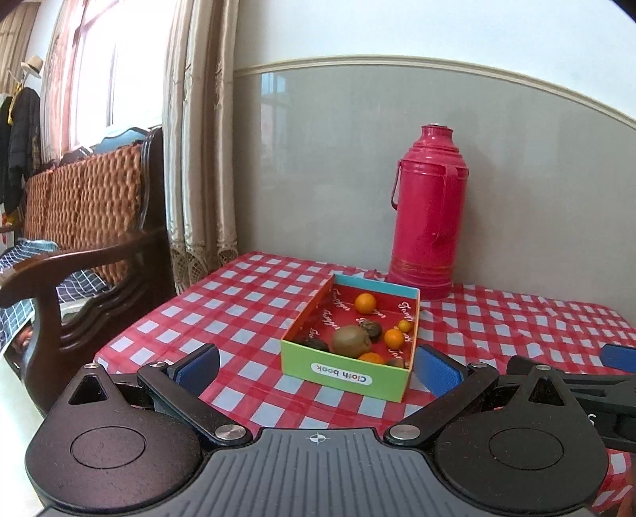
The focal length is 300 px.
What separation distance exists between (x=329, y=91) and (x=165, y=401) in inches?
31.64

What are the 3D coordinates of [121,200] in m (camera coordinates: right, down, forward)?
(-0.666, -0.254, 0.825)

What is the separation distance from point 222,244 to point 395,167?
535 mm

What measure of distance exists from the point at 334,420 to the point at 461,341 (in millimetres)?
289

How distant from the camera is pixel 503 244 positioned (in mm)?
657

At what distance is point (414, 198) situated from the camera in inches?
22.24

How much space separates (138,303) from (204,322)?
47.7 centimetres

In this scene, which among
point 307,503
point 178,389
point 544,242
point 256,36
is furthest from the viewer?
point 256,36

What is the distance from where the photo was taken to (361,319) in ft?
1.772

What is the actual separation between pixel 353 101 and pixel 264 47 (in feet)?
1.117

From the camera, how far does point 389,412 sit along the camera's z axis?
342mm

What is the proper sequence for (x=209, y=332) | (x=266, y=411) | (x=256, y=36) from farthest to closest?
1. (x=256, y=36)
2. (x=209, y=332)
3. (x=266, y=411)

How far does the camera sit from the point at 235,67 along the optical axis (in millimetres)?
729

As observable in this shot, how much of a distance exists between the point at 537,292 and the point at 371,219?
1.690ft

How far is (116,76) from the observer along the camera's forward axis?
98.3 cm

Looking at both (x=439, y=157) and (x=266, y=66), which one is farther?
(x=266, y=66)

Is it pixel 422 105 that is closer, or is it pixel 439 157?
pixel 439 157

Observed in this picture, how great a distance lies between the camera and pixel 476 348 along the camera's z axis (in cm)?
45.9

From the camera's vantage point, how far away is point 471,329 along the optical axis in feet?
1.695

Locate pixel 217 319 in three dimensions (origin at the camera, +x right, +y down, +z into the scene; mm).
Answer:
(-184, 81, 517)

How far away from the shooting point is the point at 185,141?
2.260 ft

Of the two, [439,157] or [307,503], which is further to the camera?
[439,157]

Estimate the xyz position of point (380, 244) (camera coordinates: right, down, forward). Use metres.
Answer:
(0.165, -0.082, 0.777)
